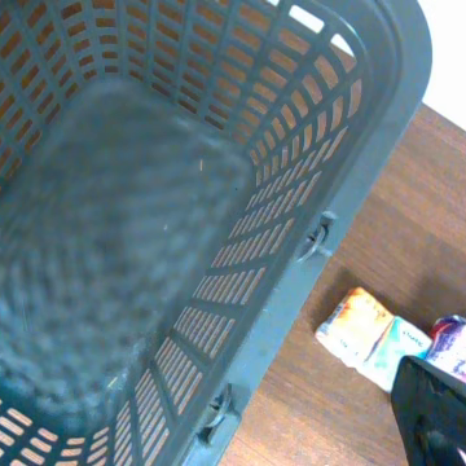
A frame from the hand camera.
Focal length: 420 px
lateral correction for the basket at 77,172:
left
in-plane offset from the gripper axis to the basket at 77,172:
12.9 cm left and 7.6 cm down
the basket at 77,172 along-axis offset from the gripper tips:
39.1 cm
